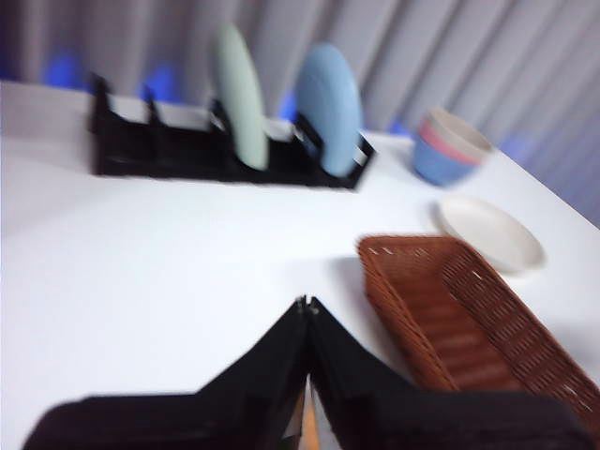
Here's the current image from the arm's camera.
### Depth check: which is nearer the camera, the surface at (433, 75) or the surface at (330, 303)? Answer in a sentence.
Of the surface at (433, 75) and the surface at (330, 303), nearest the camera position is the surface at (330, 303).

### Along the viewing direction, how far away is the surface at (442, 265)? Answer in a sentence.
As far as I can tell, the surface at (442, 265) is 57.3 cm from the camera.

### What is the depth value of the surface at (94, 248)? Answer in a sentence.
In camera coordinates, the surface at (94, 248) has a depth of 43.5 cm.

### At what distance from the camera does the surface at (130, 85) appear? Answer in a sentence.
The distance from the camera to the surface at (130, 85) is 69.4 cm.

